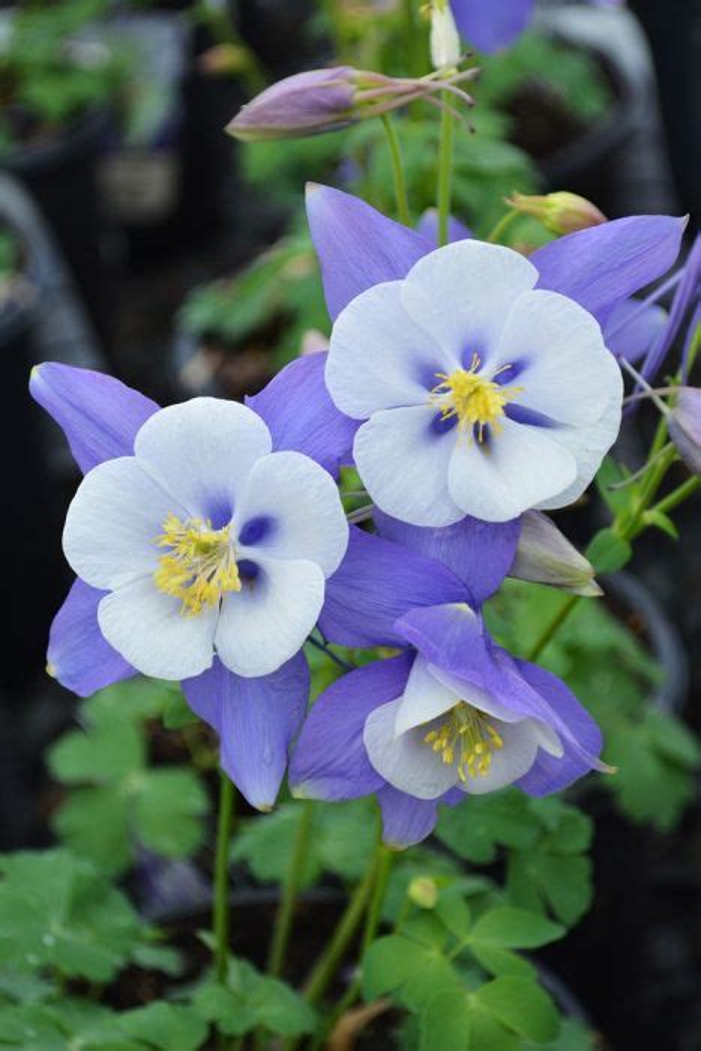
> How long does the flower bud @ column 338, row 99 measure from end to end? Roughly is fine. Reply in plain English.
Maybe 43 mm.
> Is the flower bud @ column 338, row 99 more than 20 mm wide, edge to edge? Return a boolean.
False
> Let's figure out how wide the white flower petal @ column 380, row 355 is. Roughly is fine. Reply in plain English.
Approximately 19 mm.
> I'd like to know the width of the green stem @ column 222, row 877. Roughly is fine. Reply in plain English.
Something like 2 mm.
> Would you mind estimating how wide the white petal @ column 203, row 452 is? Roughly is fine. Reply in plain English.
Approximately 20 mm.
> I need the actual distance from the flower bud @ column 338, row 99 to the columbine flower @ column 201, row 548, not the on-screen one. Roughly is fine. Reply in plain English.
Best guess: 89 mm.
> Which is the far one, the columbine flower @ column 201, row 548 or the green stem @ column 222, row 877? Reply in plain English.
It's the green stem.
